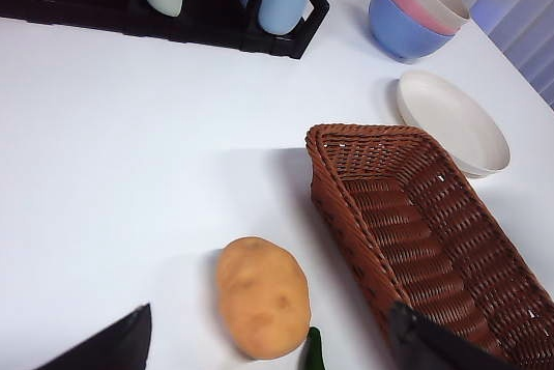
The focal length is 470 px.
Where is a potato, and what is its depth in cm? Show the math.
Pixel: (261, 281)
Opposite edges: (258, 237), (268, 358)
Apparent span = √((268 − 258)² + (358 − 237)²) = 121 px
True span ≈ 8.7 cm
Distance = focal length × true span ÷ apparent span = 470 × 8.7 ÷ 121 = 33.8 cm
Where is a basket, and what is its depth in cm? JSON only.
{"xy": [423, 245], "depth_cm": 48.8}
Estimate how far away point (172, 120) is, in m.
0.46
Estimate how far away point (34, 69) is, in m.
0.42
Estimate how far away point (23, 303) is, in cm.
30.5
